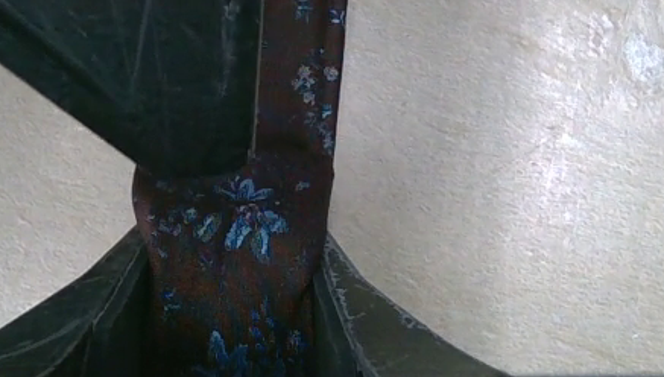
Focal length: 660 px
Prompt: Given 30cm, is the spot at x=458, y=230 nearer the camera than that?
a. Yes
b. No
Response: a

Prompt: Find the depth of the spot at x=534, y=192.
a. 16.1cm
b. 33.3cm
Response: a

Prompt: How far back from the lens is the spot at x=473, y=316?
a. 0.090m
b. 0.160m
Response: b

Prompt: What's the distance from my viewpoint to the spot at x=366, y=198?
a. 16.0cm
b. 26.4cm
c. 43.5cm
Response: a

